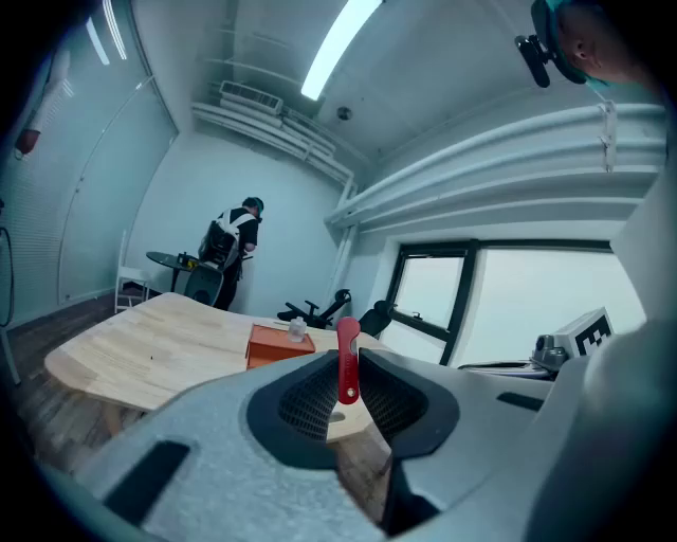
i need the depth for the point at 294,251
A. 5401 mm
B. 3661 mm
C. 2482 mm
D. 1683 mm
C.
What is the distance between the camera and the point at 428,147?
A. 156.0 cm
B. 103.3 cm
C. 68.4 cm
A.
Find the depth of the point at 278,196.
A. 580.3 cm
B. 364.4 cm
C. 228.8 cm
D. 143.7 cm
C.
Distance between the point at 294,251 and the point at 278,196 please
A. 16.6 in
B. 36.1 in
B.
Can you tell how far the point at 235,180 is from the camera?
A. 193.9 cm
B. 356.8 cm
A.
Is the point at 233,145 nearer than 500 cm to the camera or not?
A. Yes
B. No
A.
